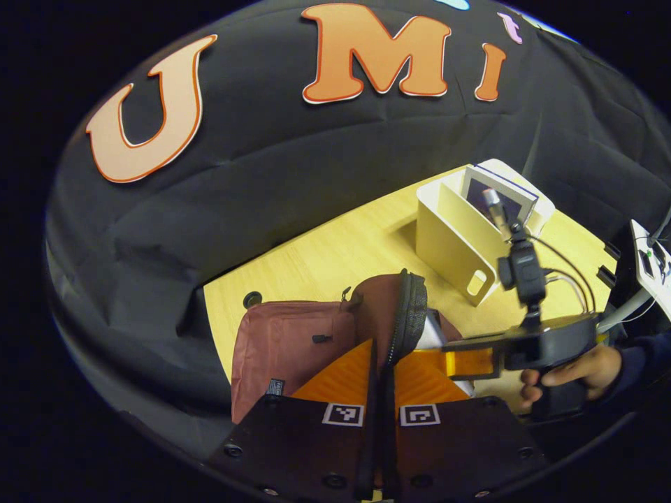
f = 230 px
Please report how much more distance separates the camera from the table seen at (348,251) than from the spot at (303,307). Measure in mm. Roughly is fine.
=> 195
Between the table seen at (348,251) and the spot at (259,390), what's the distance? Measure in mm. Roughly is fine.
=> 410
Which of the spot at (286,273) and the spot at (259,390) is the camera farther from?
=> spot at (286,273)
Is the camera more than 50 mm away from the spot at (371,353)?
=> yes
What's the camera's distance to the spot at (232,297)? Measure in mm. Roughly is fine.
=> 526
